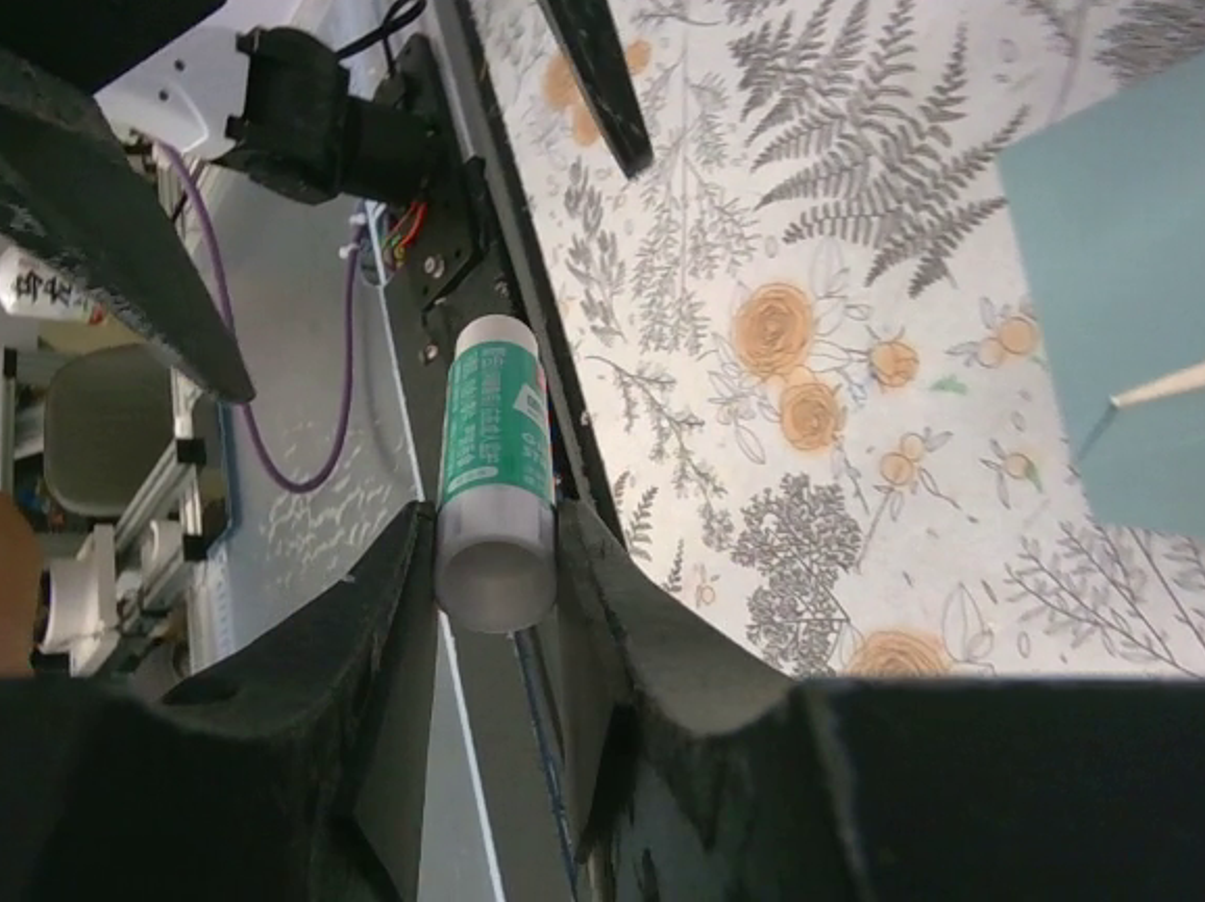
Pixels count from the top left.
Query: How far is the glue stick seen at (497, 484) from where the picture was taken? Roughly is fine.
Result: It's roughly 14 cm from the lens.
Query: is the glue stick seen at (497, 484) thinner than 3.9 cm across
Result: yes
